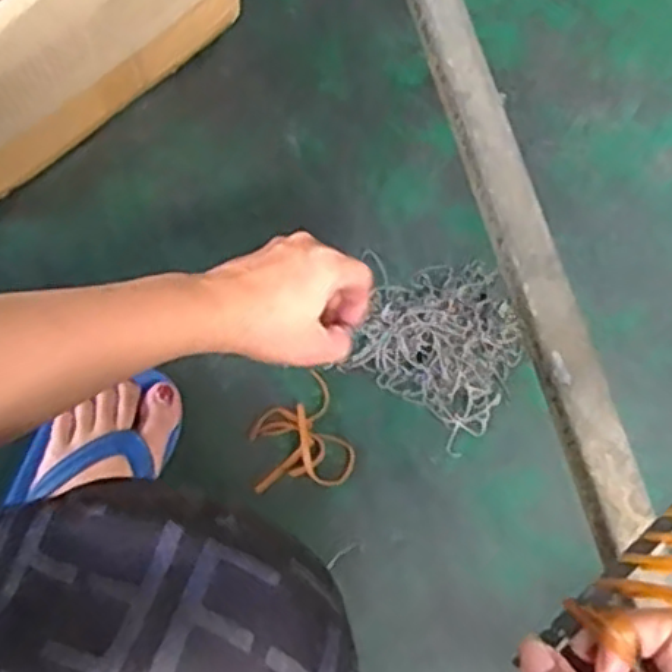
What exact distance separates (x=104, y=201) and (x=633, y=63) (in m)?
0.497

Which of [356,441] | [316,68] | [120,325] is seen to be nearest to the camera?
[120,325]

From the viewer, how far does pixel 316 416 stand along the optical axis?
2.185 ft

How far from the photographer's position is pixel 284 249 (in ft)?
1.610

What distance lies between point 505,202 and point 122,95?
13.75 inches

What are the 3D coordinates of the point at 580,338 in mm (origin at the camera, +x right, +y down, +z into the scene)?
(150, 0, 531)

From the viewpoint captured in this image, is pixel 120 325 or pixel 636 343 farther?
pixel 636 343

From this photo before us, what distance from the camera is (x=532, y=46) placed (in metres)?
0.771

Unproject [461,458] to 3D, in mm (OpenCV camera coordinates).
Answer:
(97, 95, 672)

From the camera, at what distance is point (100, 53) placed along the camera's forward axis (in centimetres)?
61.3

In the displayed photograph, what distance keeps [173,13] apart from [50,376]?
0.371 meters

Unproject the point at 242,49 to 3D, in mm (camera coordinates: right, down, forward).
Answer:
(-87, -263, 738)

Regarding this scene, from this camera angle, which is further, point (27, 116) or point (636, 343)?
point (636, 343)

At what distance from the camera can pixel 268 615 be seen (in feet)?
0.826

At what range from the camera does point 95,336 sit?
1.360 ft

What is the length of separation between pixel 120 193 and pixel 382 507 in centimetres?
34.0

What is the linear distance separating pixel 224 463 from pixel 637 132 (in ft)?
1.531

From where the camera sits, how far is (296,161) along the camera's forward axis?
0.717m

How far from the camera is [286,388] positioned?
66.5 cm

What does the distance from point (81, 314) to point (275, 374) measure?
266 mm

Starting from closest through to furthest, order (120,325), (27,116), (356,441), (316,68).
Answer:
(120,325) < (27,116) < (356,441) < (316,68)

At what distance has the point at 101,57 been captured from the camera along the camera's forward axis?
618 mm
